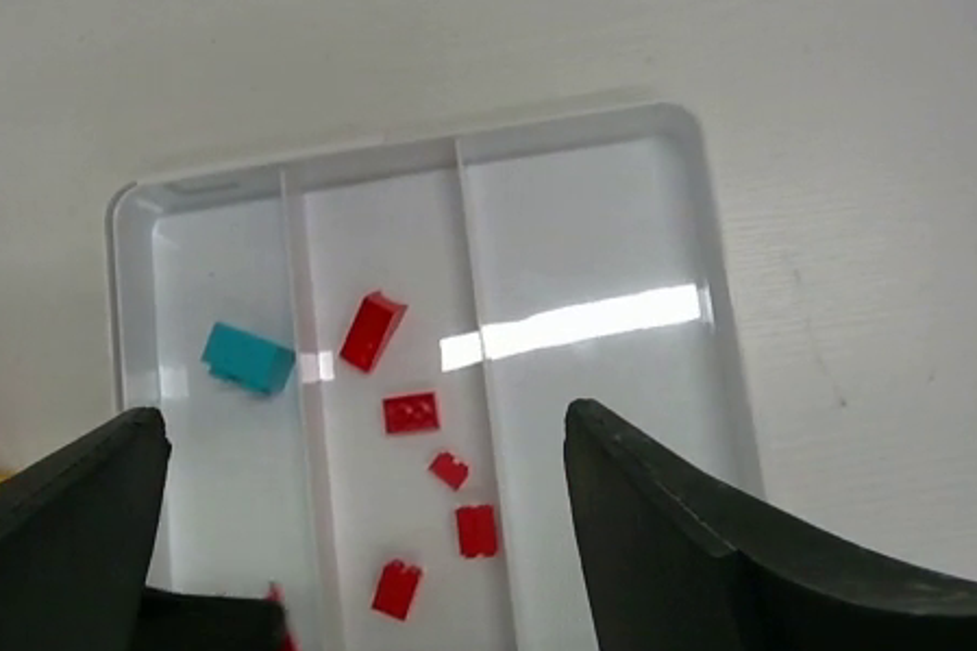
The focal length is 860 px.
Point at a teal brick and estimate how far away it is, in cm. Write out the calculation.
Location: (249, 355)
Edge pixels: (204, 344), (289, 378)
Span in the image = √((289 - 204)² + (378 - 344)²) = 92 px
Real span ≈ 4.1 cm
Distance from the camera = focal length × real span / span in the image = 860 × 4.1 / 92 = 38.3 cm
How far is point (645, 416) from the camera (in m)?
0.374
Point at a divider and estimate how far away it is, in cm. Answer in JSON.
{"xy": [314, 501], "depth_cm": 38.6}
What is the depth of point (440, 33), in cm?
41.9
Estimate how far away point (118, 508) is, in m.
0.123
